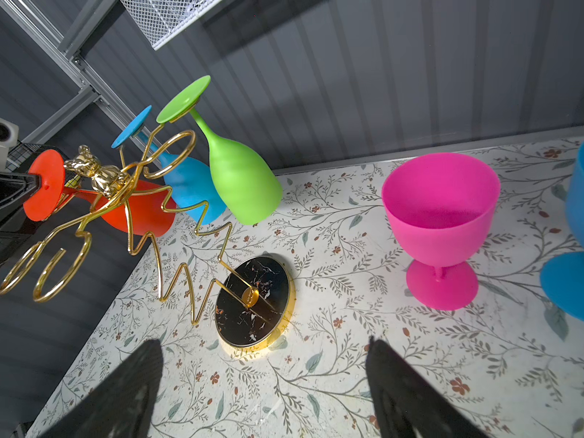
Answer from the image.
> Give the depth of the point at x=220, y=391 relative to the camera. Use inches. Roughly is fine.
15 inches
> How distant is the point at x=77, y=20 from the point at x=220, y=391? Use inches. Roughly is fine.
30 inches
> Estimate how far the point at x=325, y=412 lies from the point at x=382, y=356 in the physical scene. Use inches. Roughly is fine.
11 inches
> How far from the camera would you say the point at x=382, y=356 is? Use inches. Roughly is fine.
3 inches
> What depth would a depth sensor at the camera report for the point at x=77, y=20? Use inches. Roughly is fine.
19 inches
